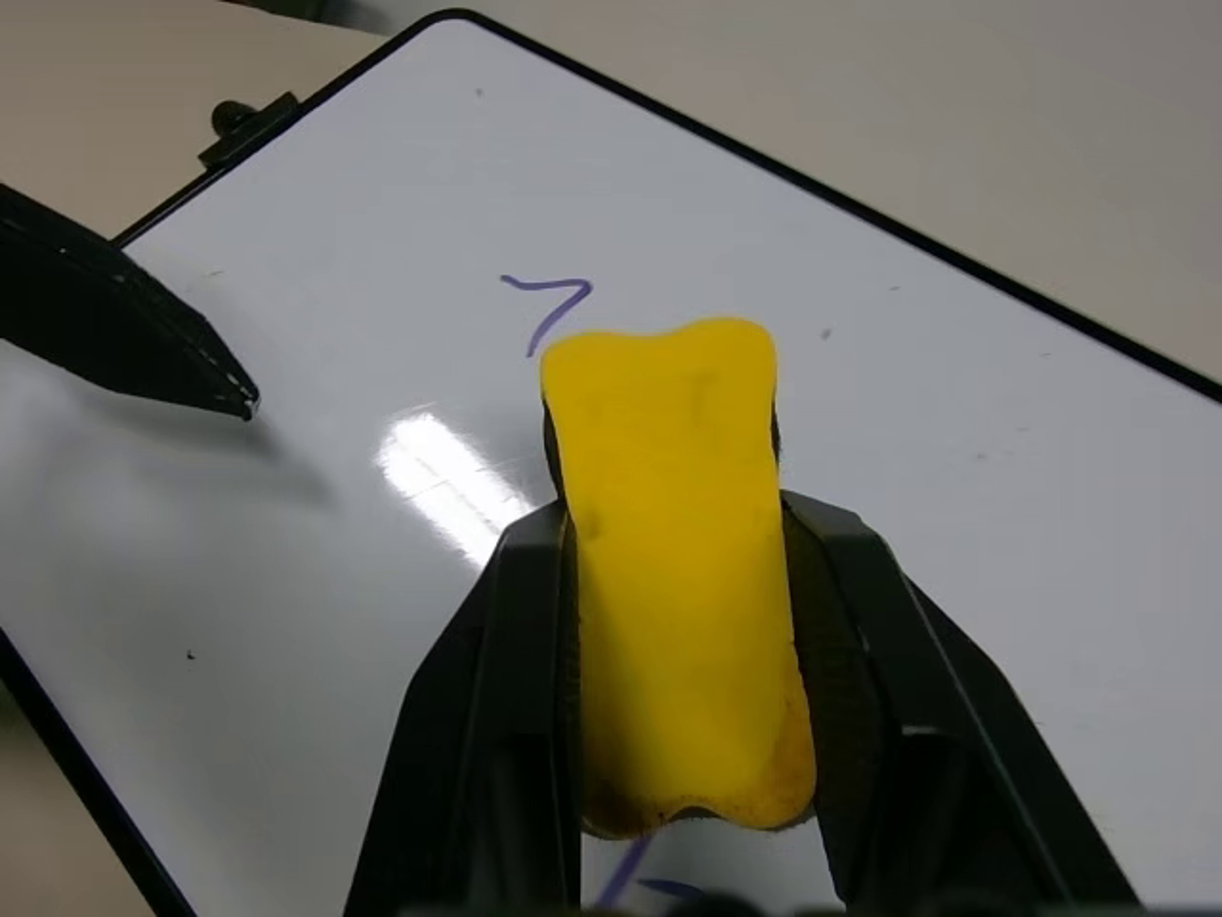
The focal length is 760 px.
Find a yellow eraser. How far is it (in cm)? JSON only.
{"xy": [694, 696], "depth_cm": 8.7}
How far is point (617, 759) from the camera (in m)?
0.086
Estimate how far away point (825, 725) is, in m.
0.079
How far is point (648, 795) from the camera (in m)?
0.084
